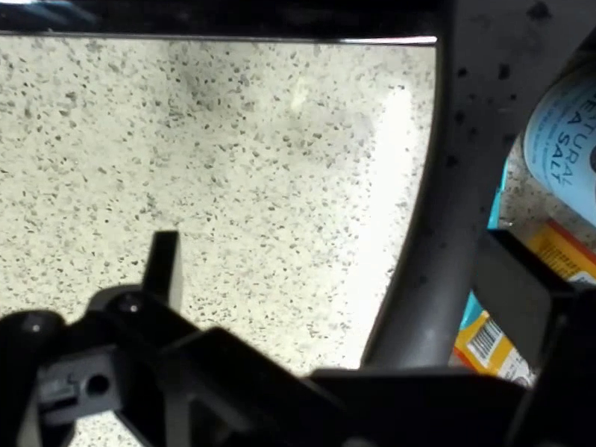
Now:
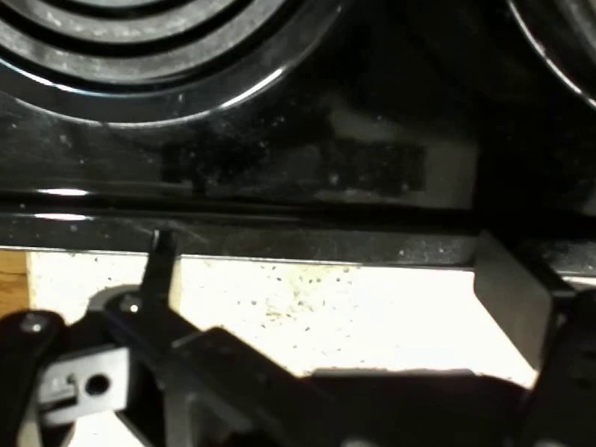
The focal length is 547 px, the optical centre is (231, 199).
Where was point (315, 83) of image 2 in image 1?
out of view
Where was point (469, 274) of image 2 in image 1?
[346, 72]
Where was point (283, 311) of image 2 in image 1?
[187, 111]
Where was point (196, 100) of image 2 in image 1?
out of view
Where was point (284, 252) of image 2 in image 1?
[168, 29]
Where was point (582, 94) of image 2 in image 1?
out of view
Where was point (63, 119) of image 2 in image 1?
out of view
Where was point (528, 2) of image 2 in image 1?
out of view
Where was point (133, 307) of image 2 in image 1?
on the gripper
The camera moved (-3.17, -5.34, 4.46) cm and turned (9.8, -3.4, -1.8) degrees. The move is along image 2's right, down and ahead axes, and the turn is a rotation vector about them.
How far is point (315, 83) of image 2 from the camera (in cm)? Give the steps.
Same point in image 1: out of view, so can't triangulate
Estimated depth ≈ 19.8 cm
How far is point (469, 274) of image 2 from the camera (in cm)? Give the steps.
Same point in image 1: (346, 72)
Lens distortion: small
Corrected for the turn = (346, 72) rotated by (-9.8, 3.4, 1.8) degrees = (380, 171)
Disparity in y = 171 − 274 = -103 px
Pixels from centre = 171 − 199 = -28 px
Depth = (focal length × move down − pixels from centre × move ahead) / disparity = (547 × (-5.34) − (-28) × 4.46) / (-103) = (-2920.98 − (-124.88)) / (-103) = -2796.1 / (-103) = 27.1 cm
